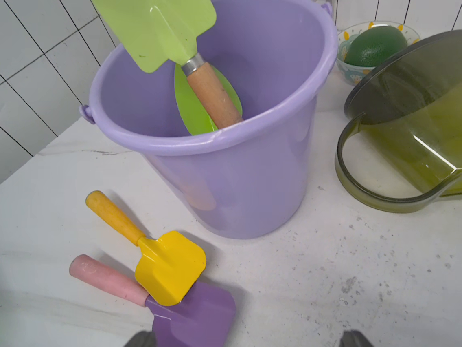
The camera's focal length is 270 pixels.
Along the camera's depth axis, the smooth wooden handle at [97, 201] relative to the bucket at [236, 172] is farther.
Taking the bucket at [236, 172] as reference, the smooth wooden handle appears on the left side in the photo.
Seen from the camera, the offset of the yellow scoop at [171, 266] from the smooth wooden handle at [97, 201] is 11.0 centimeters to the right, 6.8 centimeters down and 4.6 centimeters back.
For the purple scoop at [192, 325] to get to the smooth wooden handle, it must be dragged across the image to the left.
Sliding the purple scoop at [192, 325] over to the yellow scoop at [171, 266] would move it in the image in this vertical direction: up.
